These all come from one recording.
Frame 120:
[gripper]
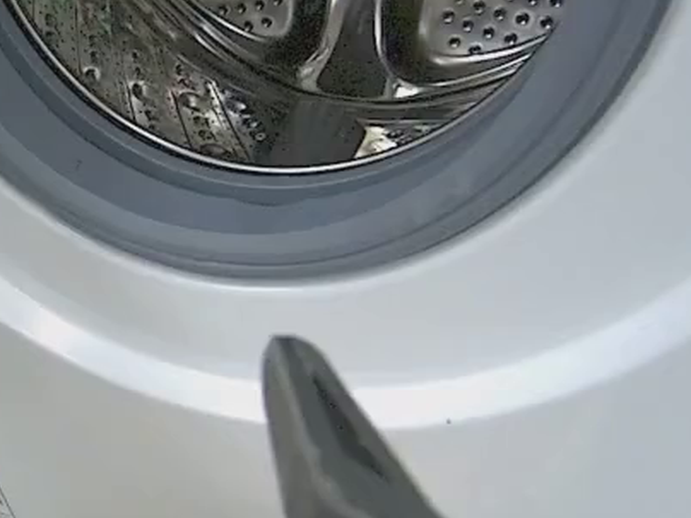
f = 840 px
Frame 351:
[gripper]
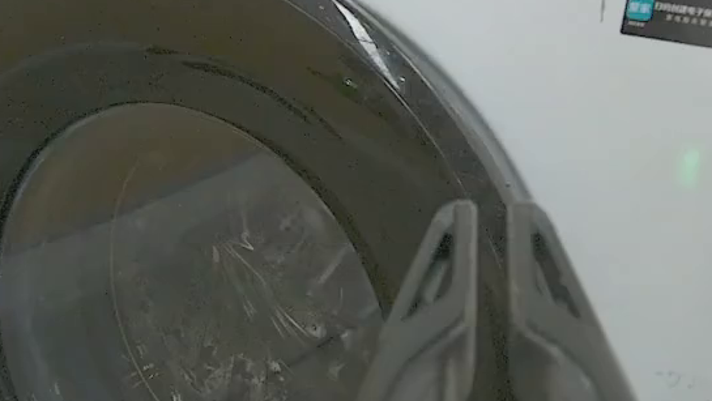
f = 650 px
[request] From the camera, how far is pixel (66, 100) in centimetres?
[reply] 40.4cm
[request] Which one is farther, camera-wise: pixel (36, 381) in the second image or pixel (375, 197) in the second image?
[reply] Pixel (36, 381) in the second image
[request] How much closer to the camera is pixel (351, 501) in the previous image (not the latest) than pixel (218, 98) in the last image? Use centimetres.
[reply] 25.1cm
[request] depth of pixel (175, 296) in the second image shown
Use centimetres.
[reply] 46.6cm
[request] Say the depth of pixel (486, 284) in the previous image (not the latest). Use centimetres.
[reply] 39.0cm
